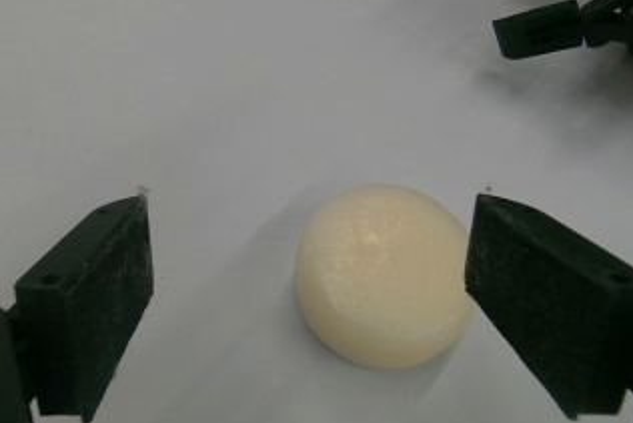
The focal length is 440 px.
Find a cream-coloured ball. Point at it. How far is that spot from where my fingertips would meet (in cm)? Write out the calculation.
Where the fingertips would meet: pixel (301, 225), depth ≈ 11.4 cm
Cream-coloured ball: pixel (387, 305), depth ≈ 14.2 cm
Ahead = object depth − fingertip depth = 14.2 − 11.4 = 2.8 cm
Right of the fingertips ≈ 3.1 cm
Down from the fingertips ≈ 2.8 cm
Straight-line distance = √(ahead² + right² + down²) = √(2.8² + 3.1² + 2.8²) = 5.0 cm
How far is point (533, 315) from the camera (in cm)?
7.8
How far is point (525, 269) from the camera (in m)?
0.080
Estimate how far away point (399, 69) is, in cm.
25.5
